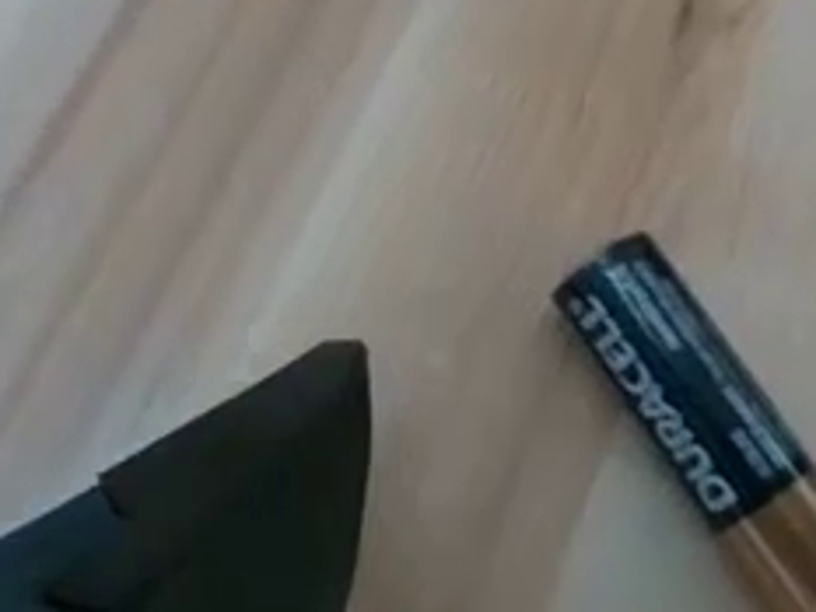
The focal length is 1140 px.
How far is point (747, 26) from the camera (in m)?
0.155
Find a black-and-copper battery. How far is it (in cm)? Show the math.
Position in the image: (723, 438)
Edges: (678, 477), (772, 410)
Apparent size = sqrt((772 - 678)**2 + (477 - 410)**2) = 115 px
Physical size ~ 1.3 cm
Depth = focal length * physical size / apparent size = 1140 * 1.3 / 115 = 12.9 cm
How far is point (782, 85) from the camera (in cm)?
15.2
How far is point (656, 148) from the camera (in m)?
0.146
